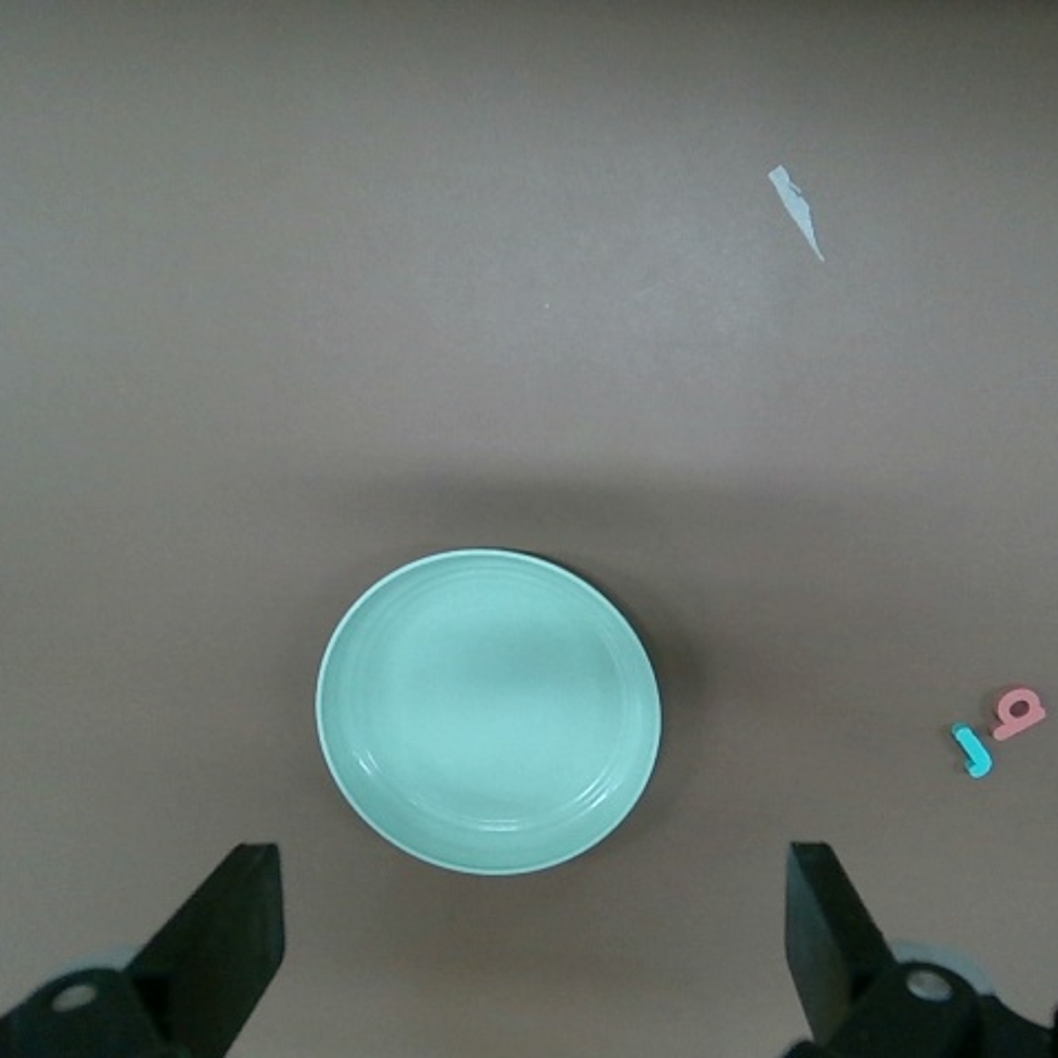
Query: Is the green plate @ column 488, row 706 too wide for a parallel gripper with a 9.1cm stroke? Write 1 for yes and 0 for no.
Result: 1
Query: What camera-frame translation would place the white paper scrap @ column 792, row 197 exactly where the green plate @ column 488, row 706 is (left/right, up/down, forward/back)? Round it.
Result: Left 17cm, down 28cm, forward 5cm.
